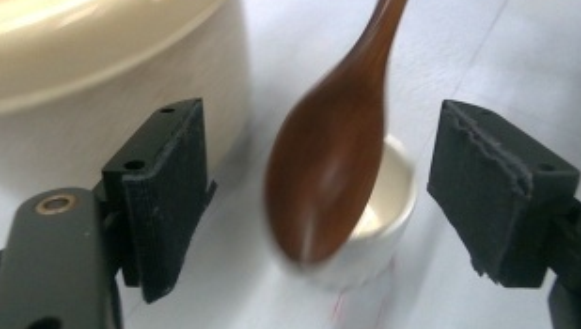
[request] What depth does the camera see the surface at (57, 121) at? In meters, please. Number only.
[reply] 0.155
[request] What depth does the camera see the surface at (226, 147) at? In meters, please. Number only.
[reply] 0.247
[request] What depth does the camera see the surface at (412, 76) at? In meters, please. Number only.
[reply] 0.310
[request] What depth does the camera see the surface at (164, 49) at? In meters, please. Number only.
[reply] 0.161
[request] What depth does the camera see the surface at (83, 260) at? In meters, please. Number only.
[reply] 0.063
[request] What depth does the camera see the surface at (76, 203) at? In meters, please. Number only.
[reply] 0.077
